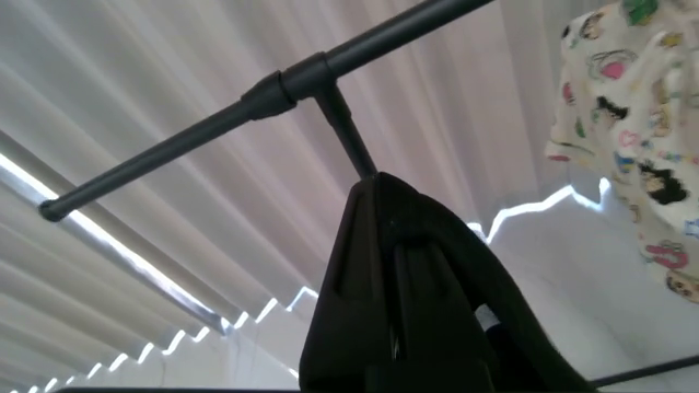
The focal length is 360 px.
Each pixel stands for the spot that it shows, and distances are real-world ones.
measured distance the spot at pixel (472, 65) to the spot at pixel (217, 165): 80.0 cm
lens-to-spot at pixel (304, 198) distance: 122.9 cm
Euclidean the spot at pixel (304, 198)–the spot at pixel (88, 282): 87.5 cm
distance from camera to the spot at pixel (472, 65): 101.7 cm
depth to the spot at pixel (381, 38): 25.9 cm
